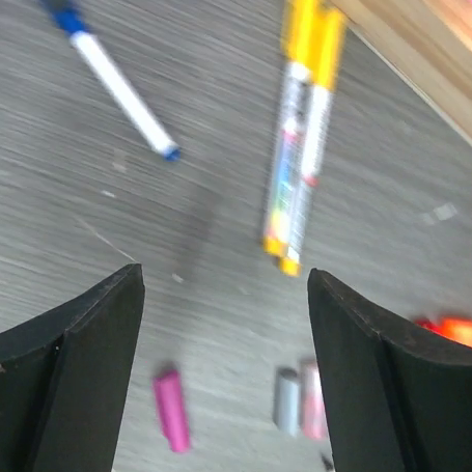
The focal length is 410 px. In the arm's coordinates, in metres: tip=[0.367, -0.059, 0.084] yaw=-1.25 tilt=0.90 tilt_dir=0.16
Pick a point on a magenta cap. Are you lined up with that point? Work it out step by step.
Magenta cap: pixel (169, 396)
Spot straight below the gripper: (200, 261)
Error right in the image ≈ -0.016 m
Error up in the image ≈ -0.068 m
Image right, in the arm's axes = (cos(yaw), sin(yaw)) = (cos(-1.25), sin(-1.25)) = (0.315, -0.949)
Image up, in the arm's axes = (-sin(yaw), cos(yaw)) = (0.949, 0.315)
Move = error right × image right + error up × image up = -0.016 × (0.315, -0.949) + (-0.068) × (0.949, 0.315) = (-0.070, -0.006) m
Target = tip + move = (0.367, -0.059) + (-0.070, -0.006) = (0.297, -0.065) m
Length of the move = √((-0.070)² + (-0.006)²) = 0.070 m
Lined up (within 0.02 m)? 0.070 ≥ 0.02, so no
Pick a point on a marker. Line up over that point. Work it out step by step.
Marker: pixel (330, 26)
Spot straight below the gripper: (200, 261)
Error right in the image ≈ 0.065 m
Error up in the image ≈ 0.125 m
Image right, in the arm's axes = (cos(yaw), sin(yaw)) = (cos(-1.25), sin(-1.25)) = (0.315, -0.949)
Image up, in the arm's axes = (-sin(yaw), cos(yaw)) = (0.949, 0.315)
Move = error right × image right + error up × image up = 0.065 × (0.315, -0.949) + 0.125 × (0.949, 0.315) = (0.139, -0.022) m
Target = tip + move = (0.367, -0.059) + (0.139, -0.022) = (0.506, -0.081) m
Length of the move = √(0.139² + (-0.022)²) = 0.141 m
Lined up already (within 0.02 m)? 0.141 ≥ 0.02, so no
